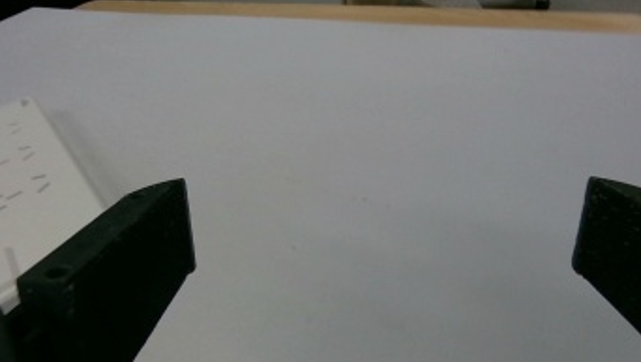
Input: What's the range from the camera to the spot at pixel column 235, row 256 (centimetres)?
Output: Estimated at 21.2 cm.
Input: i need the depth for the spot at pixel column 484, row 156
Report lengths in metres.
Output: Around 0.235 m.
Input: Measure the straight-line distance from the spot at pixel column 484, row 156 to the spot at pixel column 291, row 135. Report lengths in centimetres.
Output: The distance is about 12.7 cm.
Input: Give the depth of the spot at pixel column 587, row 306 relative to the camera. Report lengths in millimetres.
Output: Looks like 161 mm.
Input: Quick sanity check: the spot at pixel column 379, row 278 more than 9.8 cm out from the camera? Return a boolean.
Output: true
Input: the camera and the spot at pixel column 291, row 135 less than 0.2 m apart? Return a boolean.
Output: false
